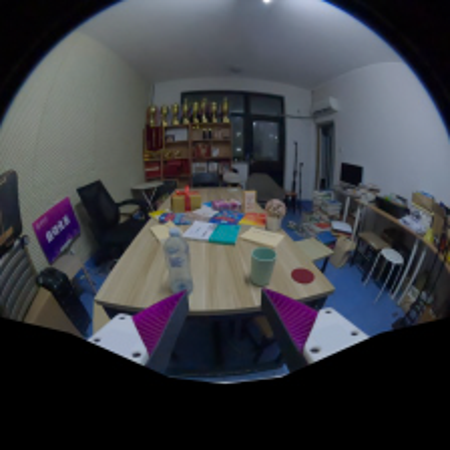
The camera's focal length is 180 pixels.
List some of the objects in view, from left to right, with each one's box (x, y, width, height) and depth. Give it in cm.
black office chair: [76, 181, 73, 82], 142.8 cm
white stool: [88, 313, 61, 53], 6.7 cm
gold trophy: [147, 104, 10, 23], 287.6 cm
clear plastic bottle: [163, 227, 30, 66], 44.2 cm
gift box: [171, 187, 30, 26], 118.9 cm
black office chair: [193, 173, 28, 14], 274.4 cm
teal book: [209, 225, 32, 20], 89.7 cm
green cup: [251, 247, 26, 38], 51.4 cm
dark red coaster: [291, 269, 24, 14], 58.9 cm
white stool: [303, 307, 65, 57], 6.6 cm
black computer monitor: [340, 163, 24, 24], 234.2 cm

